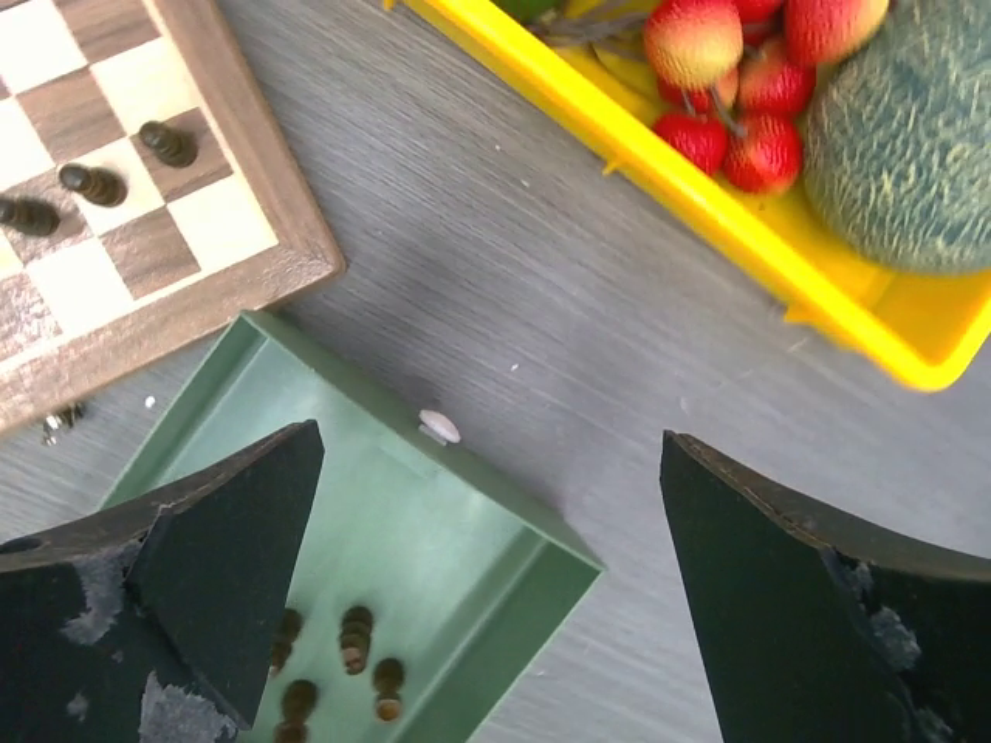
To reach the yellow-green fruit at 900,123, does the green tray at 466,568 need to go left or right, judging by the image?
Answer:
right
Without touching the camera, which way should the glossy checkered wooden board at 214,239 be moved sideways so that it's centred horizontally in the frame?
Answer:
right
quick one: in the image, would the yellow-green fruit at 900,123 go down or up to get to the green tray at 466,568?
Answer:
down
Determine whether the yellow-green fruit at 900,123 is down or up from the glossy checkered wooden board at 214,239 in the image.
Answer:
up
